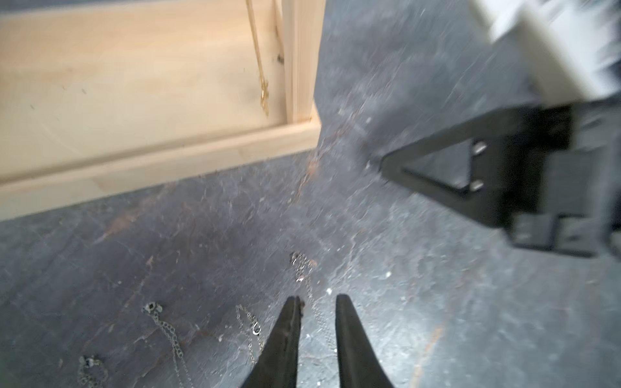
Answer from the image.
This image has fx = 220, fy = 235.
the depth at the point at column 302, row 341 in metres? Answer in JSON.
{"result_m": 0.167}
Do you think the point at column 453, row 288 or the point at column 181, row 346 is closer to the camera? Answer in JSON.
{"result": "point at column 181, row 346"}
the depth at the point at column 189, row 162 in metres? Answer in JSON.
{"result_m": 0.170}
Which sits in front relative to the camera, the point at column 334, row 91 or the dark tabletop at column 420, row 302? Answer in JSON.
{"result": "dark tabletop at column 420, row 302"}
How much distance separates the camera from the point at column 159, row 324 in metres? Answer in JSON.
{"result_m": 0.161}
